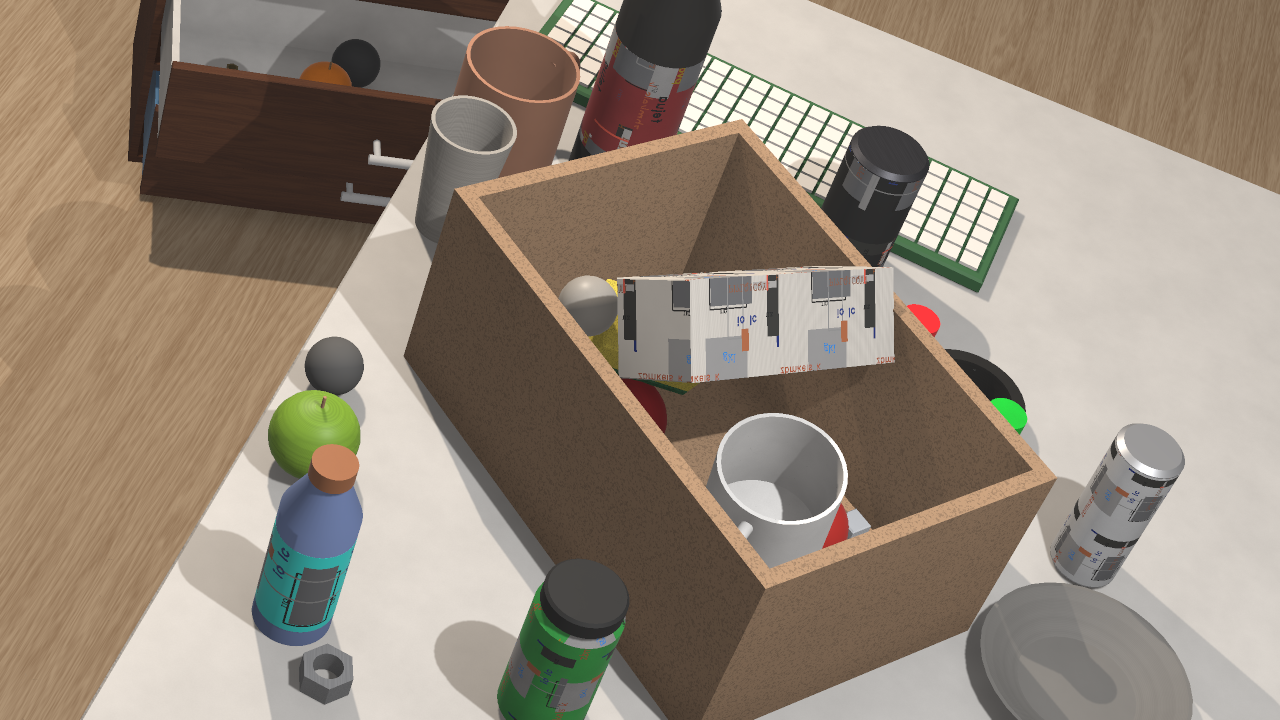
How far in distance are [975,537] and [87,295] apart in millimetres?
1394

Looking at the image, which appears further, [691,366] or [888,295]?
[888,295]

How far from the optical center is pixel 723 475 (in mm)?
1770

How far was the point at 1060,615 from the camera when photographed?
1.859 metres

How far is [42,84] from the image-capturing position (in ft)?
9.945

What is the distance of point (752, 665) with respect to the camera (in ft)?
5.429

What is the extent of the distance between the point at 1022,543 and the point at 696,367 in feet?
1.266

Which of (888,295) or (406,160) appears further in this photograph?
(406,160)

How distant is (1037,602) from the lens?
1.854m

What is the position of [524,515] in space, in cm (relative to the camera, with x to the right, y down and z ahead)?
(-8.2, 11.0, 179.0)

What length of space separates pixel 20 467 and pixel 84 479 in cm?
6.6

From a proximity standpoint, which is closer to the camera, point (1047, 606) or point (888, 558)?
point (888, 558)

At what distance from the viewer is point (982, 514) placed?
1.694 metres

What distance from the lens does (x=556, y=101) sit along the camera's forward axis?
195.6 centimetres

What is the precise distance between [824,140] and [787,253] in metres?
0.314

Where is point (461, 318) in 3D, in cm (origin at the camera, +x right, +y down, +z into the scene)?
(-12.7, -2.9, 179.4)

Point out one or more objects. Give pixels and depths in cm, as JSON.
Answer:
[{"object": "ball", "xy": [590, 303], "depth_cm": 175.7}, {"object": "bottle", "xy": [309, 550], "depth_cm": 159.3}]

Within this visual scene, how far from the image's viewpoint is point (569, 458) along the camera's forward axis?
172.4cm
